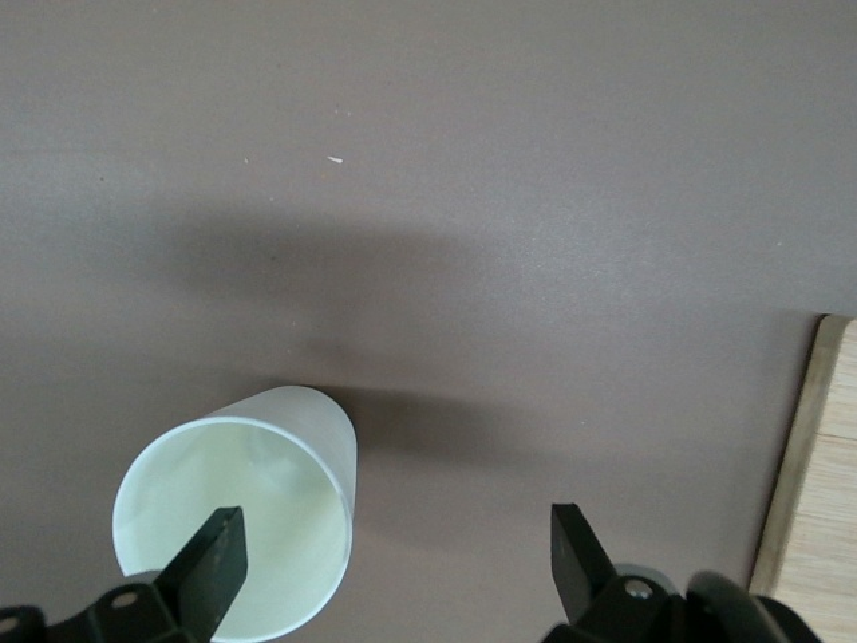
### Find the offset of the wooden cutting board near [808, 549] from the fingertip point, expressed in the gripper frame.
180mm right, then 49mm down, then 59mm forward.

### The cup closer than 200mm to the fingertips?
Yes.

